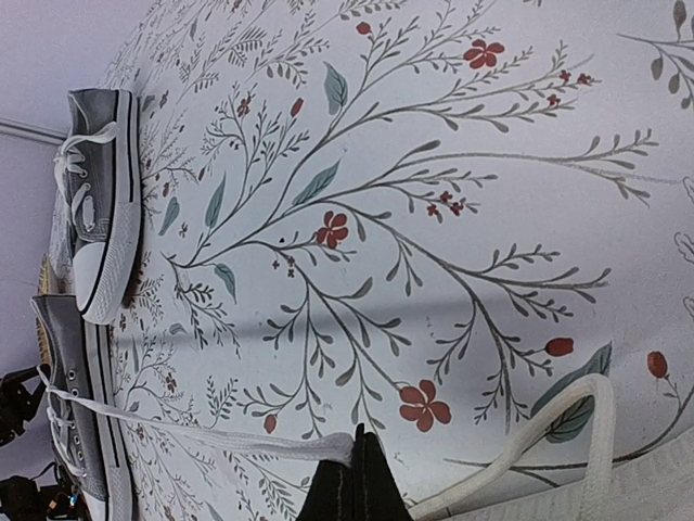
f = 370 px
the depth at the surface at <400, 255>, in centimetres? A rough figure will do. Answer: 13 centimetres
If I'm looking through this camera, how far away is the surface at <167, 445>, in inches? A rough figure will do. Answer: 9 inches
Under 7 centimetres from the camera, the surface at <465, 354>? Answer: no
